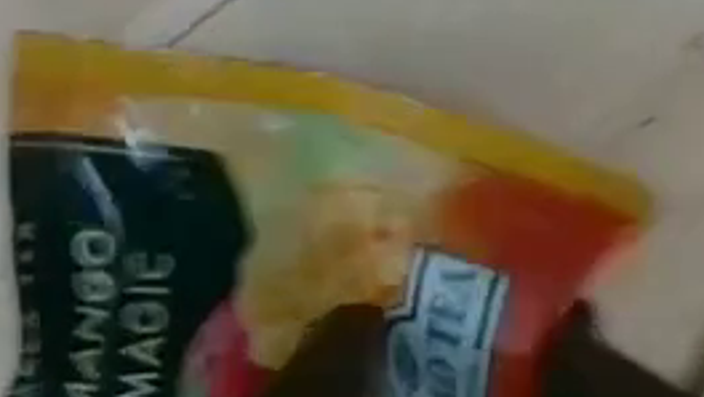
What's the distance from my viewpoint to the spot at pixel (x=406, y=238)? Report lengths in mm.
98 mm
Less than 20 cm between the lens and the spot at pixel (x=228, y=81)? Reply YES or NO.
YES
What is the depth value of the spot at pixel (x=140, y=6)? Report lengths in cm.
10.2 cm
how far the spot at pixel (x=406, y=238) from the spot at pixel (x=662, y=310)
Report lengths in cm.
3.4 cm
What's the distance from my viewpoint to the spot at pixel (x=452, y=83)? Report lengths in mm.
102 mm
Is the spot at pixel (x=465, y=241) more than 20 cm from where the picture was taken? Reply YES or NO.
NO
